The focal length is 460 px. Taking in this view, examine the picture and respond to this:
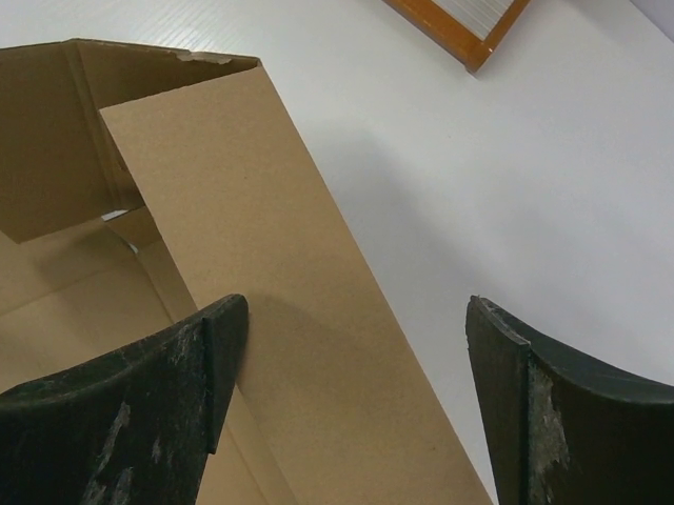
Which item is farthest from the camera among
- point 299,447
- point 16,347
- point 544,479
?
point 16,347

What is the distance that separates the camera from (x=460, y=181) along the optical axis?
1.204ft

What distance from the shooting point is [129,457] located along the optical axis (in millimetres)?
81

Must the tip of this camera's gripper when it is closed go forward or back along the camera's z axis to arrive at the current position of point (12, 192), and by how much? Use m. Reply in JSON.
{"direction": "forward", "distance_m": 0.077}

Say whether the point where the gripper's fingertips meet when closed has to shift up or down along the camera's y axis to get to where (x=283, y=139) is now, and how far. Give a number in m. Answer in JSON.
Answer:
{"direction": "up", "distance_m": 0.060}

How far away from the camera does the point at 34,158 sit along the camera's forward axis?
0.687 ft

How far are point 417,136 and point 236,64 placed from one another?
218 mm

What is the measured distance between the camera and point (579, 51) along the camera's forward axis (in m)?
0.40

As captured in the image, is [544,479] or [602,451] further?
[544,479]

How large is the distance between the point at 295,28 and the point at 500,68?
0.583 feet

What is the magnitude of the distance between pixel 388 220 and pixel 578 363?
0.899ft

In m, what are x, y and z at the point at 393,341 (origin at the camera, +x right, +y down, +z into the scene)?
(0.020, 0.032, 0.163)

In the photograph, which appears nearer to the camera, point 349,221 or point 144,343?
point 144,343

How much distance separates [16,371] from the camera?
12.05 inches

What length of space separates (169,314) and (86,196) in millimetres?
96

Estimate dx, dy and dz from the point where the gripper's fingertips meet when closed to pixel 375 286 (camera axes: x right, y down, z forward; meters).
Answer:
(0.008, -0.006, 0.017)

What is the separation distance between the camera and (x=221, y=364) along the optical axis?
127 millimetres

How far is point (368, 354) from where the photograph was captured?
16.0 centimetres

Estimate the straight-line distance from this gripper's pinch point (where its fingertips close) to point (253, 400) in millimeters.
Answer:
44

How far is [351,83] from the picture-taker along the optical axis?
0.36 meters

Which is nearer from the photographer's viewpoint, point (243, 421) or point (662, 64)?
point (243, 421)

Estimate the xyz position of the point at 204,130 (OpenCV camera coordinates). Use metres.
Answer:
(-0.046, -0.043, 0.165)

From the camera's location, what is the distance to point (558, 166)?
38.1cm

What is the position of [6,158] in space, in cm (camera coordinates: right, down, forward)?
(-13.8, -4.0, 20.2)

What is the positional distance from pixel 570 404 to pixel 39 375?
33.4 cm

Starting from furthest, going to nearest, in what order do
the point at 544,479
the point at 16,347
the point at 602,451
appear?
the point at 16,347
the point at 544,479
the point at 602,451

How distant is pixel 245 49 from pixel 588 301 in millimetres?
344
